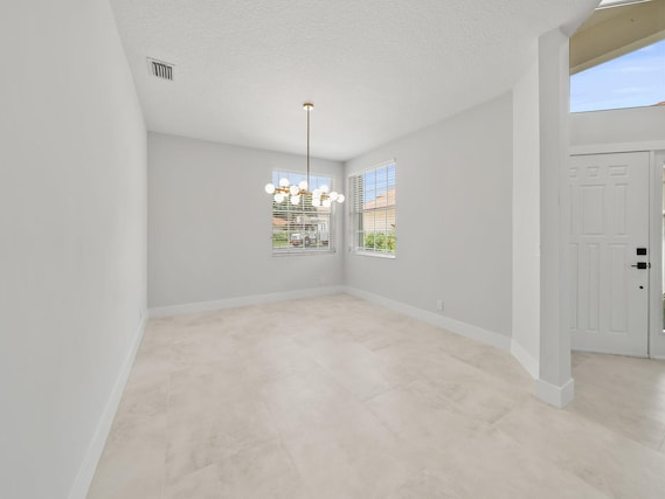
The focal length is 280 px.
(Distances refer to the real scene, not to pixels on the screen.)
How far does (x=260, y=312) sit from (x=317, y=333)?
1377 millimetres

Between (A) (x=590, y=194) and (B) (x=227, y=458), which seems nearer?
(B) (x=227, y=458)

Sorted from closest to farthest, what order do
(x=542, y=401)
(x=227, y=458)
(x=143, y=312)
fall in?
(x=227, y=458) < (x=542, y=401) < (x=143, y=312)

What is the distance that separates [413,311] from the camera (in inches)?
168

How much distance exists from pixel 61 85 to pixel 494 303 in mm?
3881

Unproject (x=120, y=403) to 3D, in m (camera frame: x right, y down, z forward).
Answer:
(-1.60, 1.17, 2.10)

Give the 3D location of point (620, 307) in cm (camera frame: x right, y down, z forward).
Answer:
(300, 61, 289)

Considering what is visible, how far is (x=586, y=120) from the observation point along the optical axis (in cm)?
293

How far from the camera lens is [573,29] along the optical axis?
2.17 m

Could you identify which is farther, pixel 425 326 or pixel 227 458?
pixel 425 326

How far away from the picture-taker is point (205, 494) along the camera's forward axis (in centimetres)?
137

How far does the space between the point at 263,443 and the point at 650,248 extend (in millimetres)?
3966

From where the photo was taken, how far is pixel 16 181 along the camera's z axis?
2.93ft

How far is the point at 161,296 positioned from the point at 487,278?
462 cm

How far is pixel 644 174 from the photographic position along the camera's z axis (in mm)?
2788

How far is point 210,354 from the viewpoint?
2.96 m

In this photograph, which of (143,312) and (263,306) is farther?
(263,306)

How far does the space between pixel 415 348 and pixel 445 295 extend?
3.38 ft

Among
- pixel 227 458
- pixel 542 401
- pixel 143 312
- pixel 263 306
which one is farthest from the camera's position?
pixel 263 306

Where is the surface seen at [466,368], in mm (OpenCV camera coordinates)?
(1283, 1139, 2647)

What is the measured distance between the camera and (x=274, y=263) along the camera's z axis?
5268mm

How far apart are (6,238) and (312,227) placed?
16.4 feet

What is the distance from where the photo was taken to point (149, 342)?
3264 mm
